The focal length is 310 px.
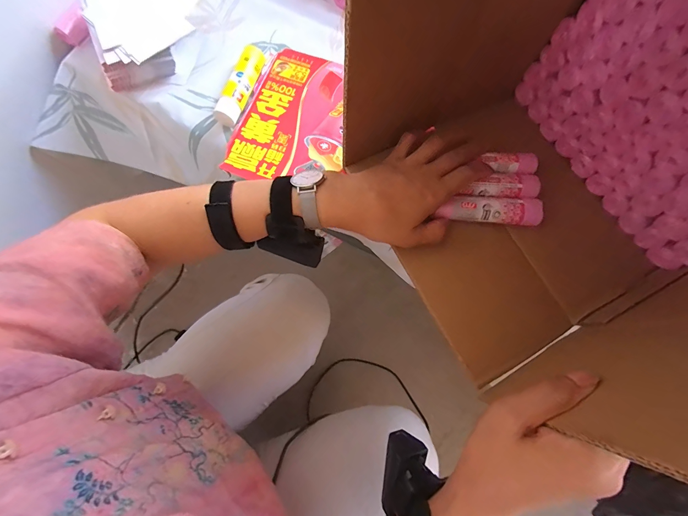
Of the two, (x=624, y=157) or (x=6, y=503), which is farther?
(x=624, y=157)

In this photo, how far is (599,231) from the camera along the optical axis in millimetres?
378

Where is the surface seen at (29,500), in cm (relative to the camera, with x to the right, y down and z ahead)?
(-16.3, 12.6, 16.0)

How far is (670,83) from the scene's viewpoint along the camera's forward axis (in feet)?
0.878

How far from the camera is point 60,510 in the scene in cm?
16.7

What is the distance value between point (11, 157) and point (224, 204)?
369 mm

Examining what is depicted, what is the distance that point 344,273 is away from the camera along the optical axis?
2.620ft

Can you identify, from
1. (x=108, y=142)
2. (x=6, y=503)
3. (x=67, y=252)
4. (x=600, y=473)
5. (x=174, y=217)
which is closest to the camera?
(x=6, y=503)

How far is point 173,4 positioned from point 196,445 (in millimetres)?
517

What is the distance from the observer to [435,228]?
12.34 inches

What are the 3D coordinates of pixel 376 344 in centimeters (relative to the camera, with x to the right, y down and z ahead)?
(8.3, 21.7, 78.0)

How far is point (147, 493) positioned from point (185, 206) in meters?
0.218

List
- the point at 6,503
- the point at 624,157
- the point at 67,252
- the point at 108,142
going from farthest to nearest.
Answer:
1. the point at 108,142
2. the point at 624,157
3. the point at 67,252
4. the point at 6,503

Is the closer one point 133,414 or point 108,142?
point 133,414

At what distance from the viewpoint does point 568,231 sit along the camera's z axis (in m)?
0.382

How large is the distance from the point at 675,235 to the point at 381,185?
309 mm

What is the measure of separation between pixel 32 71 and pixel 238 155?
281mm

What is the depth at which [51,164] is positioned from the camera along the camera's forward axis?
458 millimetres

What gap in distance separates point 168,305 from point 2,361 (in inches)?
25.73

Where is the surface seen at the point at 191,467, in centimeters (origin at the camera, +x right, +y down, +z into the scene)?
(-12.6, 17.3, 25.6)

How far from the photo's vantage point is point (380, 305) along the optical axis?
792 millimetres

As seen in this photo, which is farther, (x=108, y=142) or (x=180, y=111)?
(x=108, y=142)

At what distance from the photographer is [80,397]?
214 millimetres
